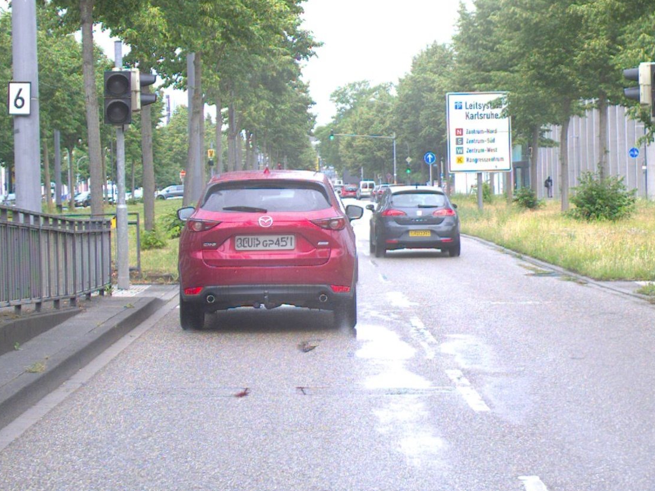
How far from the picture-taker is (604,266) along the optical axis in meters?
32.3

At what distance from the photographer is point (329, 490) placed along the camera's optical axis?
10.0 metres

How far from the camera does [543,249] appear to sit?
41.8 meters

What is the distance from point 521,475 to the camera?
10633 millimetres

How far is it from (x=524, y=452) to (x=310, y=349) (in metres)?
7.07

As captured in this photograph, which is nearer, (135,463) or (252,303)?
(135,463)

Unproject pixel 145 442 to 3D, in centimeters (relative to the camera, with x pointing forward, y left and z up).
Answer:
(1202, 107, -115)

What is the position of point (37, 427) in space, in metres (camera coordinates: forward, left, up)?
(12.89, 1.84, -1.14)

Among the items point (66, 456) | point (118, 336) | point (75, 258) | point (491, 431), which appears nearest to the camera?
point (66, 456)

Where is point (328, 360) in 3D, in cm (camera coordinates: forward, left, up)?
(1740, 0, -97)

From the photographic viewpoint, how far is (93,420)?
43.1 ft

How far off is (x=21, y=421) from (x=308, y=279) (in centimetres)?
748

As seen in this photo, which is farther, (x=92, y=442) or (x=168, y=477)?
(x=92, y=442)

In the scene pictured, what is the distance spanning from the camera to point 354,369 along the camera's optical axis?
16.5 meters

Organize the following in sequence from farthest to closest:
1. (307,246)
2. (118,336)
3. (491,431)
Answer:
(307,246)
(118,336)
(491,431)

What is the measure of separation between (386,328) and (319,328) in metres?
0.75

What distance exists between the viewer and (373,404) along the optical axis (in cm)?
1398

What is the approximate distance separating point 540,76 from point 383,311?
1844 inches

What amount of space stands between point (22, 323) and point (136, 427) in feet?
12.5

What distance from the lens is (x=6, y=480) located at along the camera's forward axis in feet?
34.4

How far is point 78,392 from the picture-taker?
14.8 meters

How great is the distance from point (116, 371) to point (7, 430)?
14.0 ft

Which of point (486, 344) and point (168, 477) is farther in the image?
point (486, 344)
